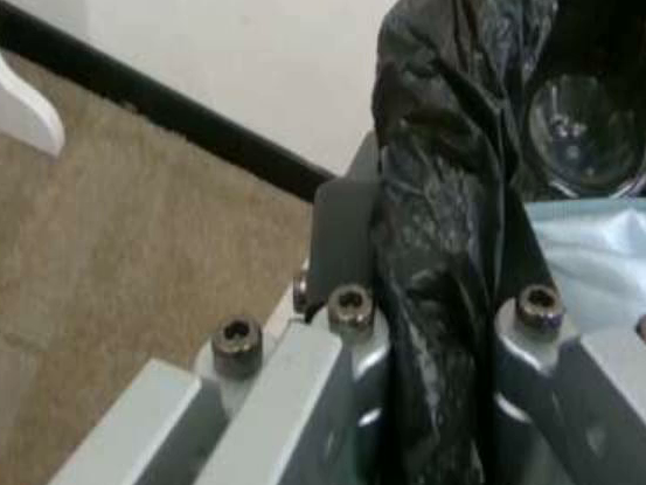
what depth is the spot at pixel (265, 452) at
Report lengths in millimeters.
I'd say 69 millimeters.
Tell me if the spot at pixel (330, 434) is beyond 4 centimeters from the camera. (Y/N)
Y
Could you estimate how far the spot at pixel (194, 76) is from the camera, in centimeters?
I'd say 78.0 centimeters.
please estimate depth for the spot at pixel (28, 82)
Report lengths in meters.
The depth is 0.754 meters.
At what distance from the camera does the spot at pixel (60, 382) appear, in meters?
Roughly 0.587 meters.
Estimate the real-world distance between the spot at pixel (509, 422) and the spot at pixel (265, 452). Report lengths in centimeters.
That's roughly 4.2 centimeters.
